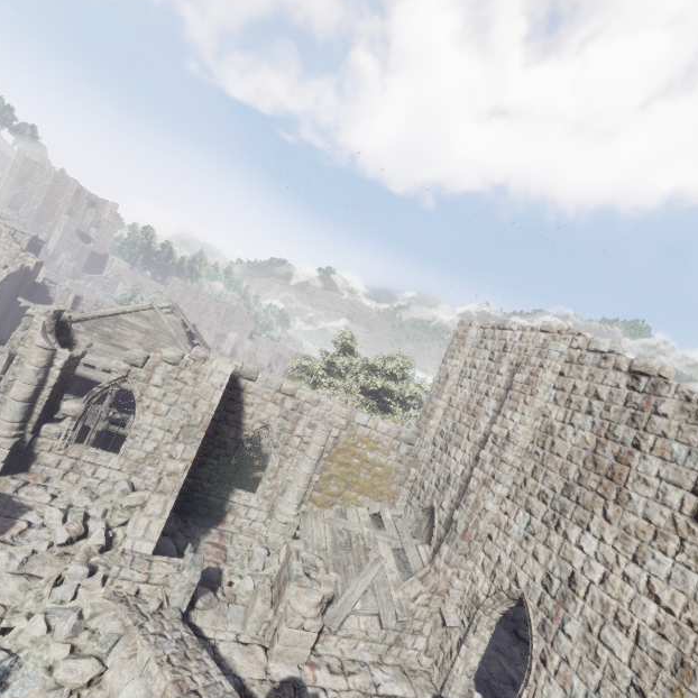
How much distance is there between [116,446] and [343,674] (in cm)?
1712

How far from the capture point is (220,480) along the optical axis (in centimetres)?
1443

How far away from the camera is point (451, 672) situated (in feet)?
35.0

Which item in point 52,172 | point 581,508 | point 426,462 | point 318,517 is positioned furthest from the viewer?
point 52,172

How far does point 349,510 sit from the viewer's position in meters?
15.7

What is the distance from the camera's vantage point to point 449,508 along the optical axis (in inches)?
536

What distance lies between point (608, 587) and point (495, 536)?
3.44 m

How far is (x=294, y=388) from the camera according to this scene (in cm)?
1458

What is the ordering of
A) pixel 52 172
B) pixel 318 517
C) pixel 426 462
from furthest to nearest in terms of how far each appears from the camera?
1. pixel 52 172
2. pixel 426 462
3. pixel 318 517

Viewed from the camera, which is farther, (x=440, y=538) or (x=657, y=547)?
(x=440, y=538)

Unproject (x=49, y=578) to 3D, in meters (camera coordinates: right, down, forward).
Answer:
(-7.39, 5.69, 8.94)

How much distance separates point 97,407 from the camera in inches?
758

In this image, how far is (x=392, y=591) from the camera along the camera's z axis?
1189 cm

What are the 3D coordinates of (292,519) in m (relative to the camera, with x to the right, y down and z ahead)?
(-2.26, 6.82, 14.38)

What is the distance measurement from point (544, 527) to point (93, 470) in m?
14.9

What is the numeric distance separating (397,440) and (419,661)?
752 cm

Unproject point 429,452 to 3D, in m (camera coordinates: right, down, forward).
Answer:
(3.63, 4.71, 16.20)

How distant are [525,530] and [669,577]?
139 inches

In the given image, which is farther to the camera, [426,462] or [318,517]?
[426,462]

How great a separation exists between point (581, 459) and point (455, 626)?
6633 mm

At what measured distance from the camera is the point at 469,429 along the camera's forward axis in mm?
14363

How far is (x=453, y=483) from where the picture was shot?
14.0 meters

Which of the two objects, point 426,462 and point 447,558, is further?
point 426,462
